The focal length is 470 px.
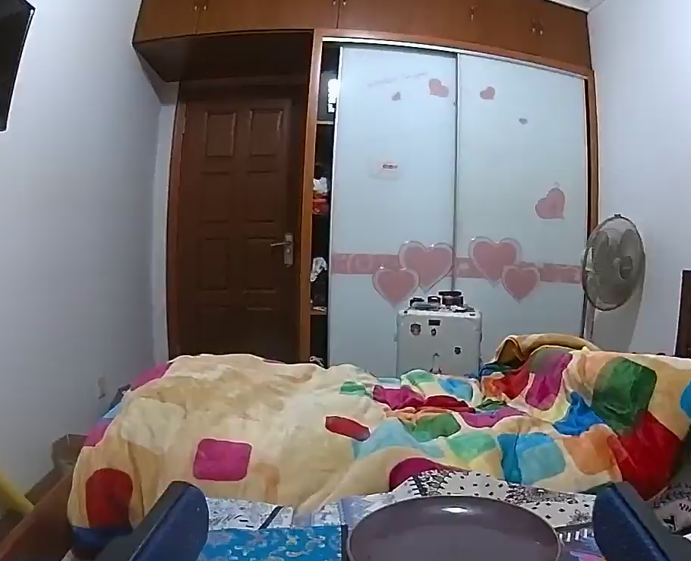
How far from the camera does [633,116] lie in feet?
6.280

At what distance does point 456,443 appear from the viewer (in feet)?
2.451

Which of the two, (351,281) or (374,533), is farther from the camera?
(351,281)

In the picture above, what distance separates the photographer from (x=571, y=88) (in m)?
2.279

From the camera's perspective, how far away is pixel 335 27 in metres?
2.200

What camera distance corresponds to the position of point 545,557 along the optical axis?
1.067 feet

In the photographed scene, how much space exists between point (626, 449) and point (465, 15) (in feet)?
7.717

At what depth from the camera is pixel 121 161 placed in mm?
2277

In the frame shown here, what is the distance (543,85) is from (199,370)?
7.583 feet

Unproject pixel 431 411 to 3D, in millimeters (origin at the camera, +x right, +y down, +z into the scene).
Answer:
(183, 278, 960)

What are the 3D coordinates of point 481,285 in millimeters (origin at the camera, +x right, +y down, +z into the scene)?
(679, 14, 2290)

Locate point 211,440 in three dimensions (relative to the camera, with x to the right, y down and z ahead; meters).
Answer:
(-0.226, 0.254, 0.715)

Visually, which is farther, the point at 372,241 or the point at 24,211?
the point at 372,241

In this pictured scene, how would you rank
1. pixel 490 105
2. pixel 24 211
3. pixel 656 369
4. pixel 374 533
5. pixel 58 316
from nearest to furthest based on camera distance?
pixel 374 533, pixel 656 369, pixel 24 211, pixel 58 316, pixel 490 105

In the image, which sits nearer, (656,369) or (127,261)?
(656,369)

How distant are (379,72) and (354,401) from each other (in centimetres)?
189.0

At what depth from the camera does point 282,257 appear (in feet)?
9.321

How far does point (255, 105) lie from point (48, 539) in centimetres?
274.0

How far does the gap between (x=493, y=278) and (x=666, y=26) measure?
5.228 feet

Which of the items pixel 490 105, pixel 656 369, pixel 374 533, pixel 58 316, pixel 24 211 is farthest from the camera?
pixel 490 105

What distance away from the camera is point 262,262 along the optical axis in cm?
284.1

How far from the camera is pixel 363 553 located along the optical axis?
1.195 feet

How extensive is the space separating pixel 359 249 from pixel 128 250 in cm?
130.0
